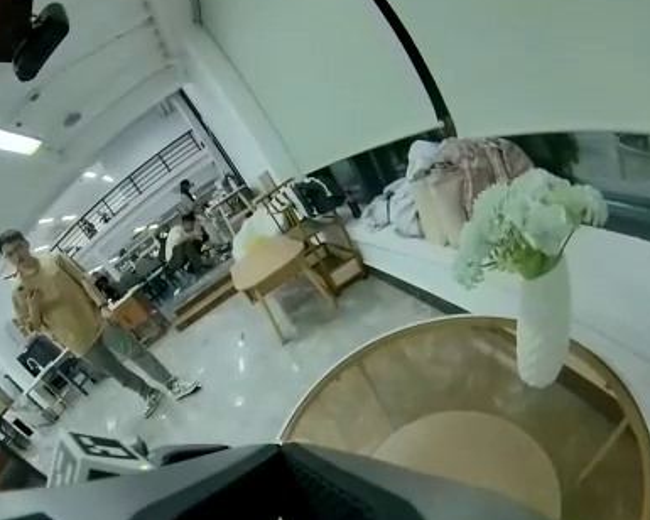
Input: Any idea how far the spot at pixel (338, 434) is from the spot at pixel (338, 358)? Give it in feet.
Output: 2.4 feet
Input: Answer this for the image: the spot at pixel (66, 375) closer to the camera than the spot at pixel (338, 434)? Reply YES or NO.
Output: NO
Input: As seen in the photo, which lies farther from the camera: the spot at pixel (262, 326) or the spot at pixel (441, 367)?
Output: the spot at pixel (262, 326)
